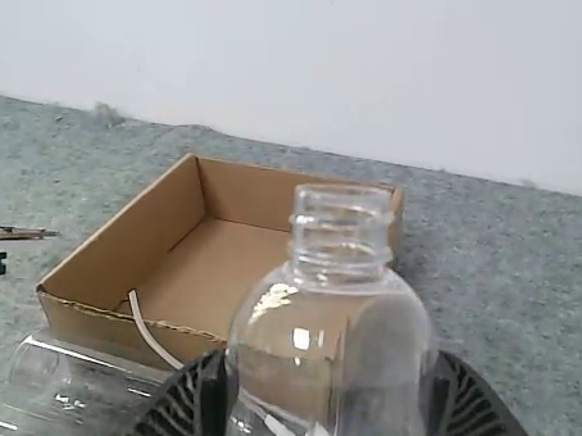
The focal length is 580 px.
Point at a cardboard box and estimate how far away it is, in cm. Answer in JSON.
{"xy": [205, 232], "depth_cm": 40.9}
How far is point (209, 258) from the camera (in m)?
0.39
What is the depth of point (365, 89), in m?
0.47
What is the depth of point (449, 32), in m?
0.43
